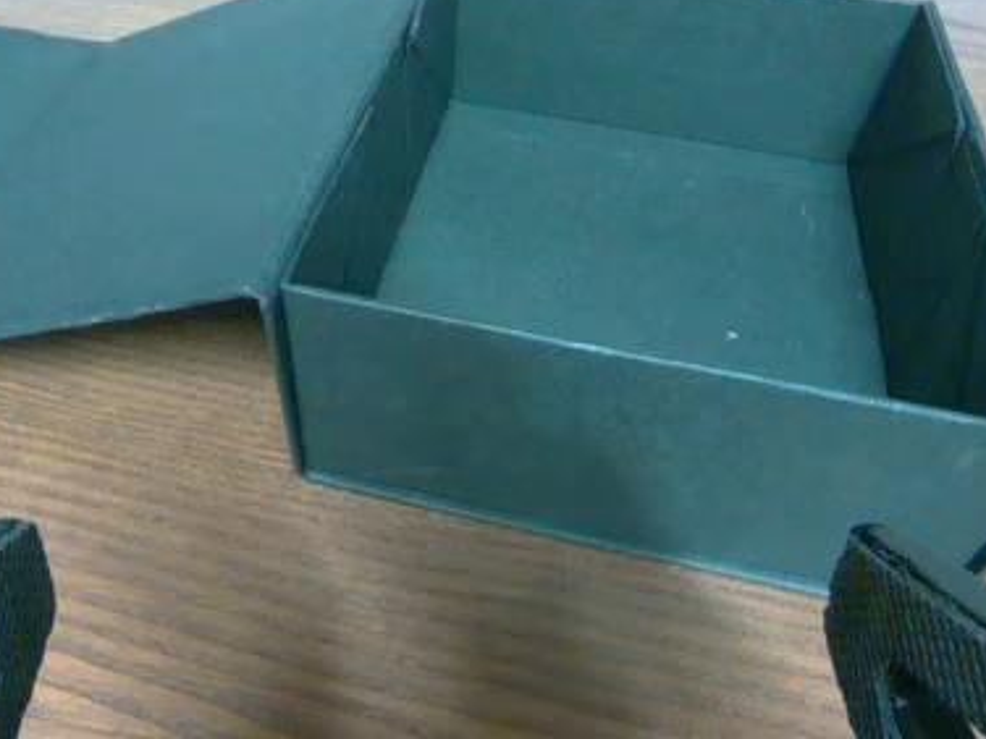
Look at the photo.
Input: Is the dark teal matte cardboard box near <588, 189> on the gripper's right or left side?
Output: right
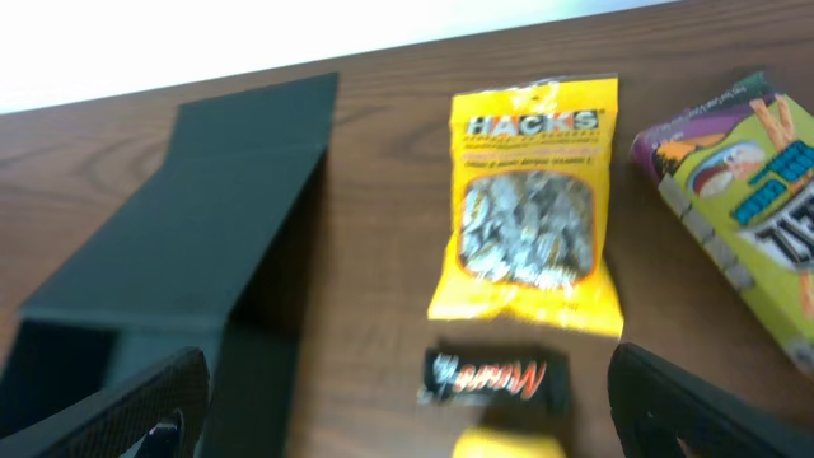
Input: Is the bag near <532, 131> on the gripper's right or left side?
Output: right
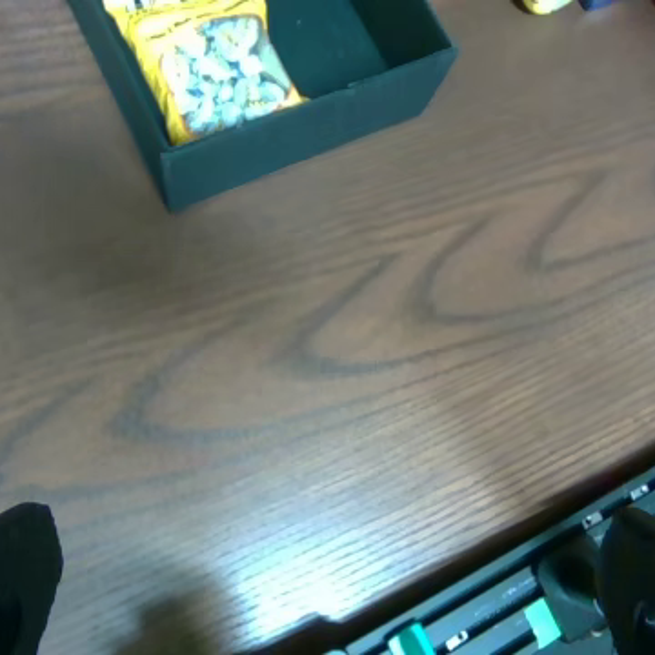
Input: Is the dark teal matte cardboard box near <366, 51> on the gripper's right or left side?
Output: right
